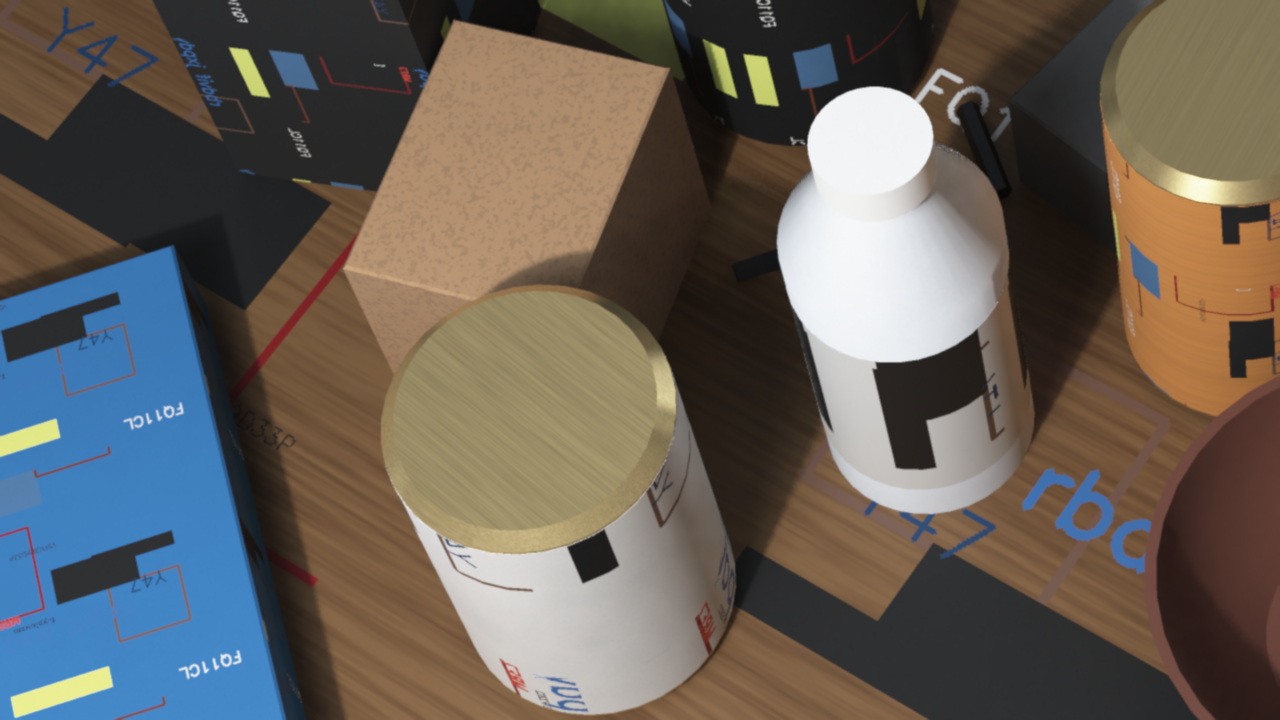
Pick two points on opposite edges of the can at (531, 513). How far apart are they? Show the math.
Physical size ≈ 7.1 cm
Edge pixels: (430, 557), (695, 444)
Size in pixels = √((695 − 430)² + (557 − 444)²) = 288 px
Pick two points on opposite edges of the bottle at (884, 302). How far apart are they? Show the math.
Physical size ≈ 5.5 cm
Edge pixels: (795, 319), (1013, 280)
Size in pixels = √((1013 − 795)² + (319 − 280)²) = 221 px
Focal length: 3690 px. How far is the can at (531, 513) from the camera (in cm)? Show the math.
Distance from the camera = focal length × physical size / size in pixels = 3690 × 7.1 / 288 = 91.0 cm
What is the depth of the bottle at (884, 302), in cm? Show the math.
Distance from the camera = focal length × physical size / size in pixels = 3690 × 5.5 / 221 = 91.8 cm
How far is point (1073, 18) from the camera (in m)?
1.061
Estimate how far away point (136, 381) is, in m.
1.013
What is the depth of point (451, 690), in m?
0.993
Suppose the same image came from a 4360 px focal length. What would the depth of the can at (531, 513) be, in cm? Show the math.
Distance from the camera = focal length × physical size / size in pixels = 4360 × 7.1 / 288 = 107.5 cm
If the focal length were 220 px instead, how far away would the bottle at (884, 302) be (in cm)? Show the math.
Distance from the camera = focal length × physical size / size in pixels = 220 × 5.5 / 221 = 5.5 cm
